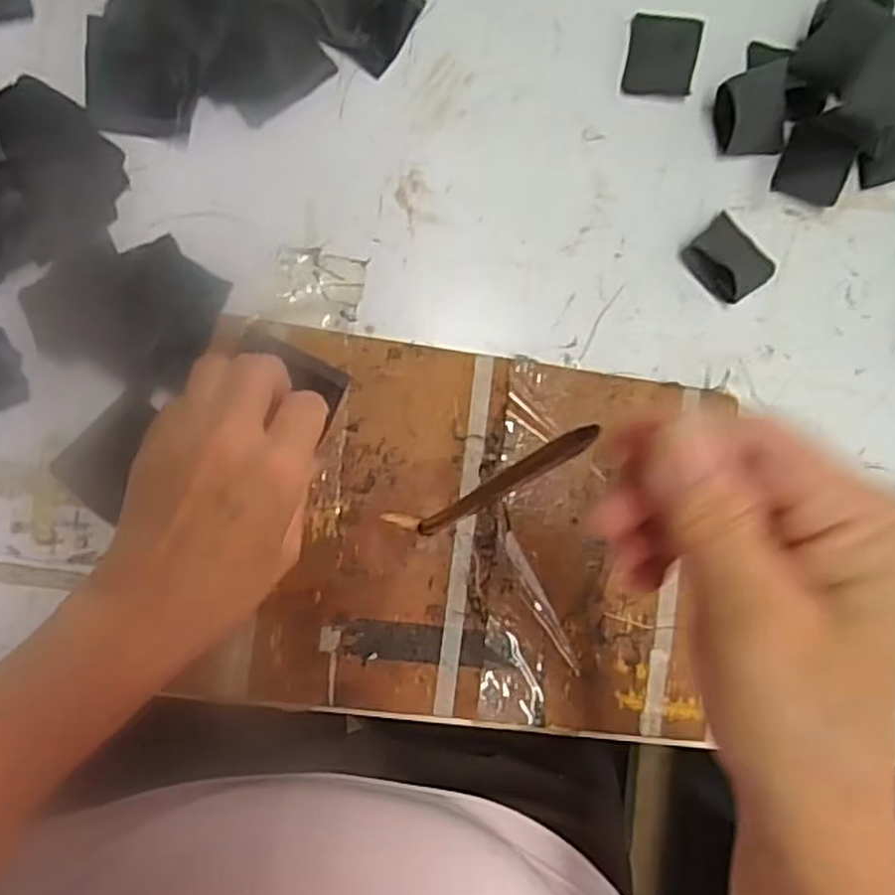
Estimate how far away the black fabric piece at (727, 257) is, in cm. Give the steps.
Edges: (699, 232), (755, 291)
Real size ≈ 4.3 cm
Size in pixels = √((755 − 699)² + (291 − 232)²) = 81 px
Focal length ≈ 730 px
Depth = focal length × real size ÷ size in pixels = 730 × 4.3 ÷ 81 = 38.8 cm
